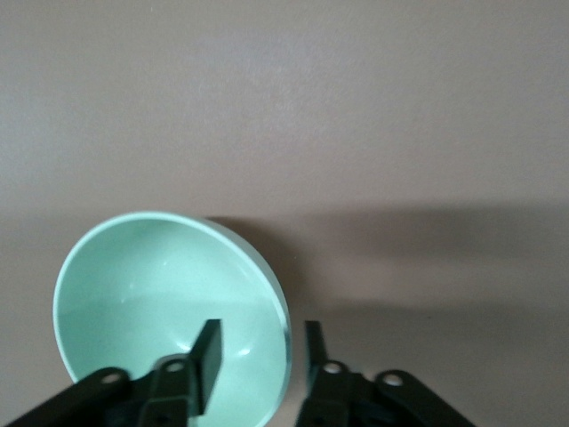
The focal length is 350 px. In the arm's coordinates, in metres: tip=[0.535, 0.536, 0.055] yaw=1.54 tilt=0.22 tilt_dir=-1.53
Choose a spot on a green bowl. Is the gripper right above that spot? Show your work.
Green bowl: at (152, 294)
Going straight down, the gripper lands at: (279, 313)
Error right in the image ~ -0.082 m
Error up in the image ~ 0.003 m
Image right, in the arm's axes = (cos(yaw), sin(yaw)) = (cos(1.54), sin(1.54)) = (0.031, 1.000)
Image up, in the arm's axes = (-sin(yaw), cos(yaw)) = (-1.000, 0.031)
Move = error right * image right + error up * image up = -0.082 * (0.031, 1.000) + 0.003 * (-1.000, 0.031) = (-0.006, -0.082) m
New position = tip + move = (0.535, 0.536) + (-0.006, -0.082) = (0.529, 0.454) m
Distance to move = sqrt((-0.006)**2 + (-0.082)**2) = 0.082 m
Lined up (within 0.02 m)? 0.082 >= 0.02, so no
